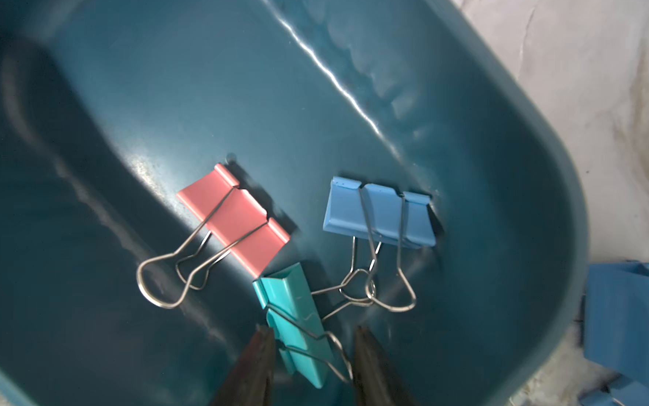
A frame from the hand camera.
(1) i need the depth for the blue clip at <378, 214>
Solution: around 12.0 centimetres
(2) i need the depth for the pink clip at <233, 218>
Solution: around 11.7 centimetres
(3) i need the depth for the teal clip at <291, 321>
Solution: around 12.1 centimetres
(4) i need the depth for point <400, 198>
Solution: around 12.5 centimetres
